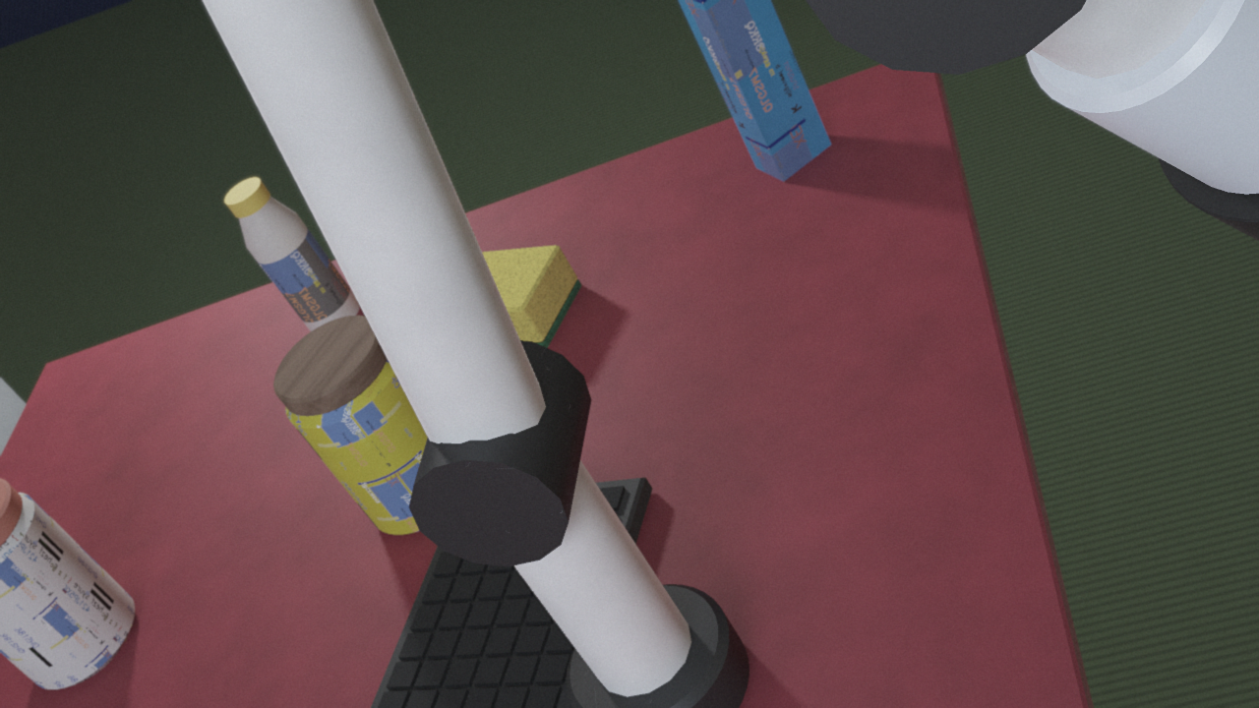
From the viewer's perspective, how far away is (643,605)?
2.222ft

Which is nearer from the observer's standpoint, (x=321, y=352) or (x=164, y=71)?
(x=321, y=352)

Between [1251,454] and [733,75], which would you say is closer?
[733,75]

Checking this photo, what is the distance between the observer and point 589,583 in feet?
2.146

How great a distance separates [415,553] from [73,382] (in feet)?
1.641

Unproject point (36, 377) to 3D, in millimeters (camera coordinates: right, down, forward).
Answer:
(-1262, 49, 3155)

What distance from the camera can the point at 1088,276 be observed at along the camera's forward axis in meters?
2.025

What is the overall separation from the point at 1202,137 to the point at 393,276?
284mm

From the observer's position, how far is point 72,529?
108.8 centimetres

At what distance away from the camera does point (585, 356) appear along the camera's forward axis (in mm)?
975

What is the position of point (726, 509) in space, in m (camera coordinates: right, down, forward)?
(0.053, 0.086, 0.818)

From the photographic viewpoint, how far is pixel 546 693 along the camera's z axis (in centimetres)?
75.3

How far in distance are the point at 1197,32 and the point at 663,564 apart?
50.8 cm

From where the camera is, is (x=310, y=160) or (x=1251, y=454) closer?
(x=310, y=160)

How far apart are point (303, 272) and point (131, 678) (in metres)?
0.320

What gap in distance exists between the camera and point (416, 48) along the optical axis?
11.681ft

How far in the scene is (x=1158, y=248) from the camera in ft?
6.588
